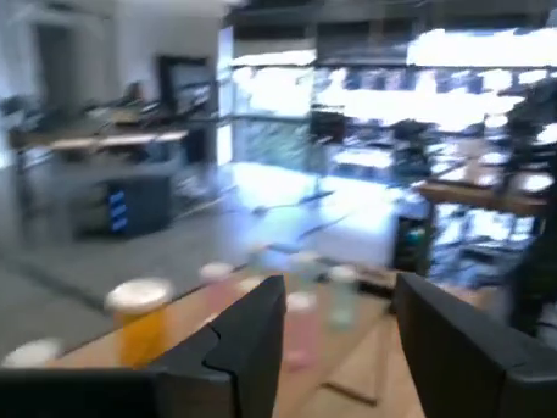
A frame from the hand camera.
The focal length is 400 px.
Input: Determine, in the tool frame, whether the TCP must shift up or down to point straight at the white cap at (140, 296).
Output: down
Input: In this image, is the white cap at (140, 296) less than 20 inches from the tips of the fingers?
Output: yep
